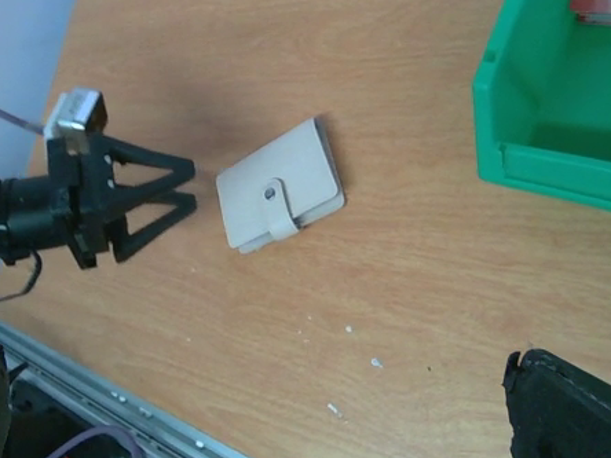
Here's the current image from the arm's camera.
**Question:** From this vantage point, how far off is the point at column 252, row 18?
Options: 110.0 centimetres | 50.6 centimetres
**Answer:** 50.6 centimetres

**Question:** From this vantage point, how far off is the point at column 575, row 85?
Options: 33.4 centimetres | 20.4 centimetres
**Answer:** 33.4 centimetres

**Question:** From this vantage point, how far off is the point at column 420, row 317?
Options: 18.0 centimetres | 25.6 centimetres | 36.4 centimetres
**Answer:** 36.4 centimetres

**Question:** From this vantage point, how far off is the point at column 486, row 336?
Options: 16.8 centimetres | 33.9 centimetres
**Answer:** 33.9 centimetres

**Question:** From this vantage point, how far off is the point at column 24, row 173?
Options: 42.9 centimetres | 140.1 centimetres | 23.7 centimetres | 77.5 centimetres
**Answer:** 77.5 centimetres

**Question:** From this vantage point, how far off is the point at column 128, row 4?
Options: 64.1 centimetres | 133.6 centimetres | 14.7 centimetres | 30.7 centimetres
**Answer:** 64.1 centimetres

